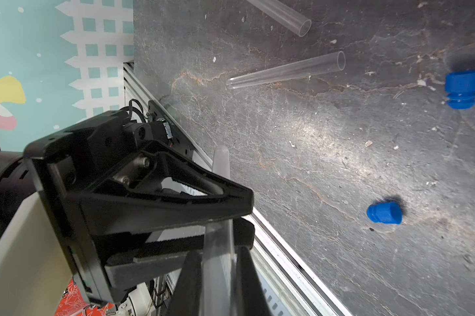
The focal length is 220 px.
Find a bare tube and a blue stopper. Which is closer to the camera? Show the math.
Bare tube: pixel (290, 19), depth ≈ 21.4 cm
Blue stopper: pixel (463, 83), depth ≈ 13.1 cm
Compare the depths: 13.1 < 21.4
Closer to the camera: blue stopper
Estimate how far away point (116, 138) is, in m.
0.136
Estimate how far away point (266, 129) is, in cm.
27.5
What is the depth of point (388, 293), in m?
0.201
